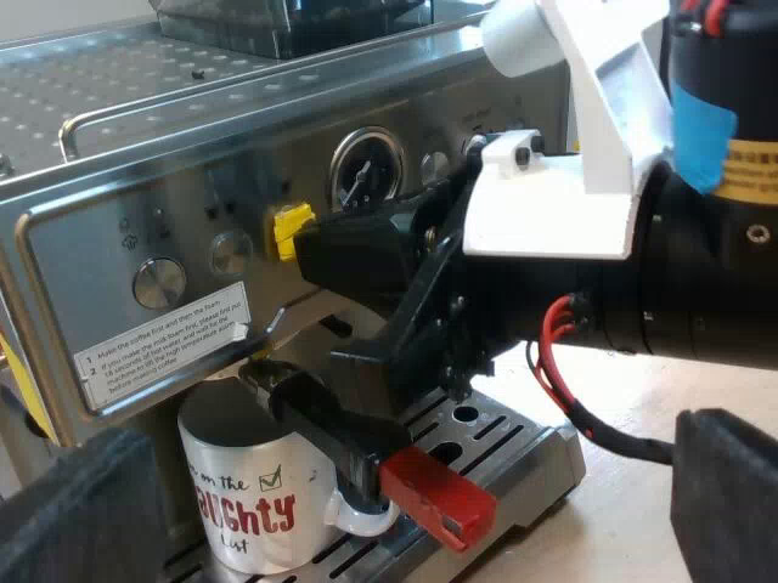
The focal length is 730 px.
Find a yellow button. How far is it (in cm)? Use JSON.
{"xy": [289, 228], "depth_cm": 30.0}
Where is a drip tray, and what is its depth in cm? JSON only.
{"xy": [516, 440], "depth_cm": 50.8}
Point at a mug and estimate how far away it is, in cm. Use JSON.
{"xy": [249, 501], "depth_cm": 39.6}
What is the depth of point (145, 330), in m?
0.274
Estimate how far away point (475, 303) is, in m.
0.238
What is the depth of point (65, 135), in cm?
24.6
